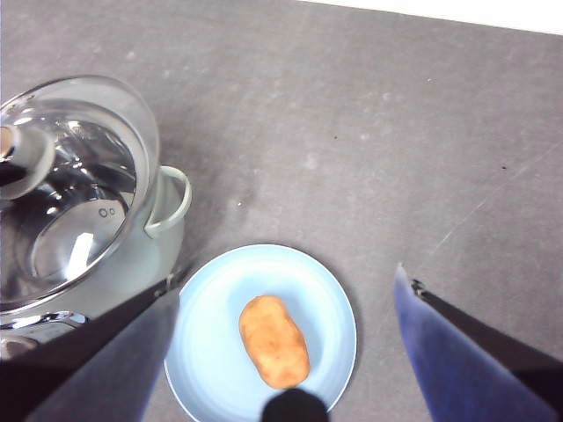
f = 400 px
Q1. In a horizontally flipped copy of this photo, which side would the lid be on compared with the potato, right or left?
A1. Right

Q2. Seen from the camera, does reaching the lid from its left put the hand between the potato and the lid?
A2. No

